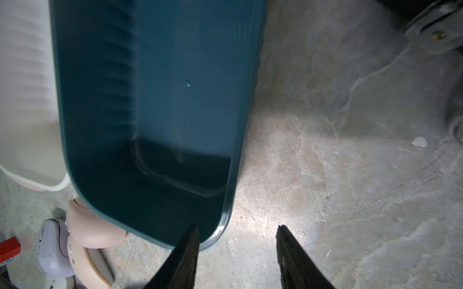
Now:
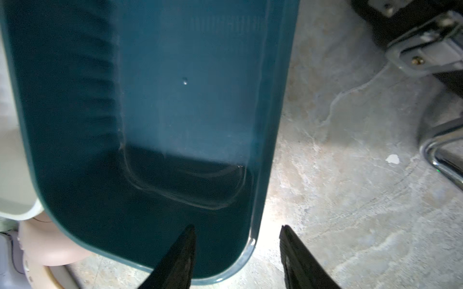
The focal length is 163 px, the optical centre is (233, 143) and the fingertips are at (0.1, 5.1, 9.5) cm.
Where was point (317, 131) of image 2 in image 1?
[336, 116]
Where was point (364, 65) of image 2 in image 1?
[383, 48]
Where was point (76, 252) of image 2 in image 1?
[111, 236]
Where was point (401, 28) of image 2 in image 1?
[417, 5]
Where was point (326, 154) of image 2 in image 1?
[347, 139]
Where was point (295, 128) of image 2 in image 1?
[315, 115]
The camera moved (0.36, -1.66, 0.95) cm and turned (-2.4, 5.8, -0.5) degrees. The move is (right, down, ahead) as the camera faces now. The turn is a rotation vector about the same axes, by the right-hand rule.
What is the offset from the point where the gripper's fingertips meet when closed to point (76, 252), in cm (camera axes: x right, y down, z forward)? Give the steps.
In image 1: (111, 236)
Lens distortion: small, but non-square pixels can throw off triangulation
Estimated depth ≈ 21.4 cm
Right of the camera ≈ -20.8 cm
Down from the camera ≈ 13.4 cm
Offset = (right, down, depth) - fingertips = (-20.8, 13.4, 21.4) - (0.1, 5.1, 9.5) = (-20.9, 8.3, 11.9) cm
If I closed now, would that point be between the fingertips? no
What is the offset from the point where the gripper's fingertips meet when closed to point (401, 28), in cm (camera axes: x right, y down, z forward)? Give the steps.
In image 1: (417, 5)
Lens distortion: small, but non-square pixels can throw off triangulation
Estimated depth ≈ 9.3 cm
Right of the camera ≈ 9.6 cm
Down from the camera ≈ -6.2 cm
Offset = (right, down, depth) - fingertips = (9.6, -6.2, 9.3) - (0.1, 5.1, 9.5) = (9.5, -11.3, -0.2) cm
If I closed now, would that point be between the fingertips? no
